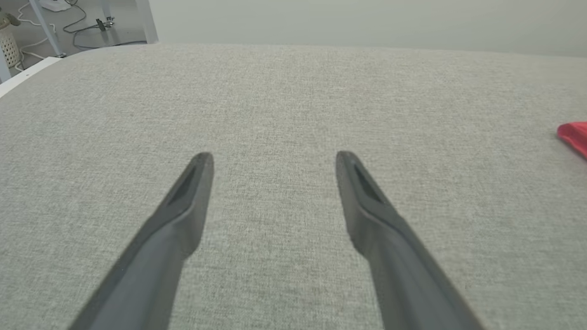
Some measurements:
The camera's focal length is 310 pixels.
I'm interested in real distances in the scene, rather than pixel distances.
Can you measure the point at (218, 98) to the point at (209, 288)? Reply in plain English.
A string stretched from the point at (218, 98) to the point at (209, 288) would measure 16.5 centimetres.

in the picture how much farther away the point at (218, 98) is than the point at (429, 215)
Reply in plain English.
The distance from the camera to the point at (218, 98) exceeds that to the point at (429, 215) by 7.7 centimetres.

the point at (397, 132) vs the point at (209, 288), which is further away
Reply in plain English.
Comparing how far the point at (397, 132) and the point at (209, 288) are from the camera, the farther is the point at (397, 132).

